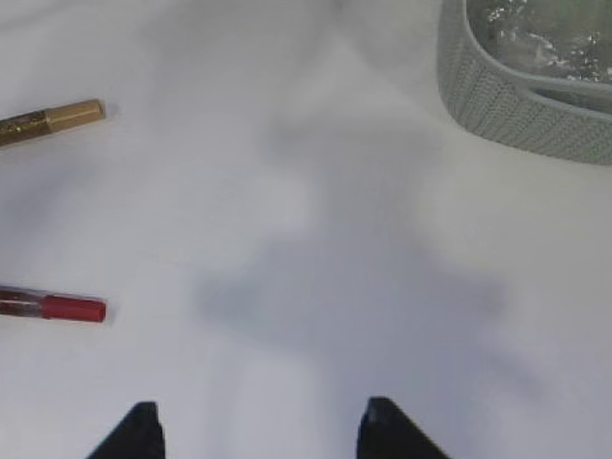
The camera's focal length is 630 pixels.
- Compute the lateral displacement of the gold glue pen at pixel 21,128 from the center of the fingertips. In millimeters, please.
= left by 136
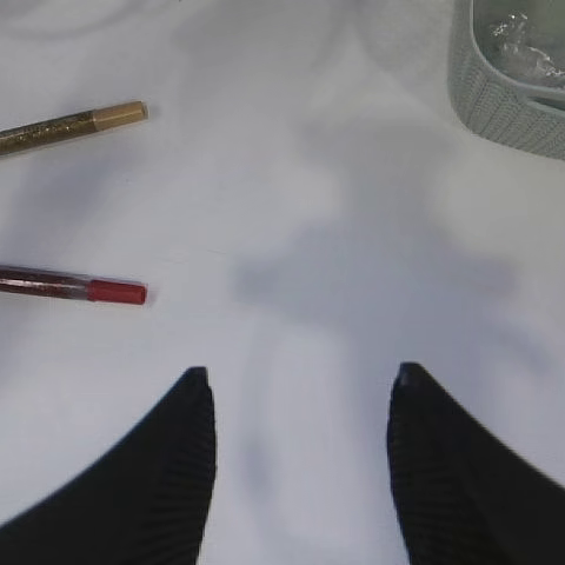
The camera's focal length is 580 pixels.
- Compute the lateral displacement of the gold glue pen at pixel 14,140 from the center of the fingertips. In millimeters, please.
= left by 181
